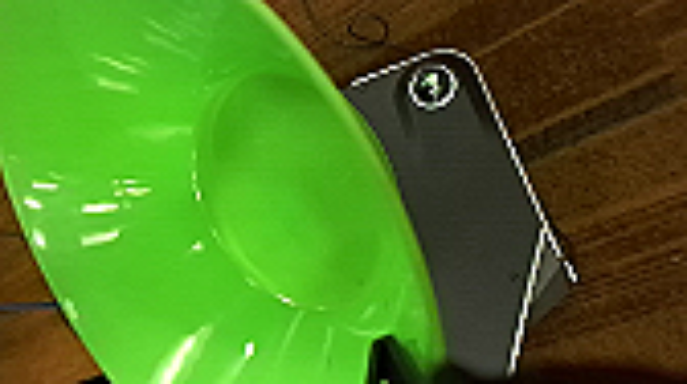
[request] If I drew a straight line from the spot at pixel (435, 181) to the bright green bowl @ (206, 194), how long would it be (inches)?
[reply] 12 in
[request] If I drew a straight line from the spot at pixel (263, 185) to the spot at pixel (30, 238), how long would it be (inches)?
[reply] 5 in
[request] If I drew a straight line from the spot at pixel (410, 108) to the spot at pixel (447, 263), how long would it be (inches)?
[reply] 8 in
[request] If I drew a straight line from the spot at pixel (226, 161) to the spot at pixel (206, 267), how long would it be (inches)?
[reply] 2 in
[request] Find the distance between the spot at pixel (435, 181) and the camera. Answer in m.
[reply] 0.43 m
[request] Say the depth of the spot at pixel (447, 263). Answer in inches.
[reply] 16 in
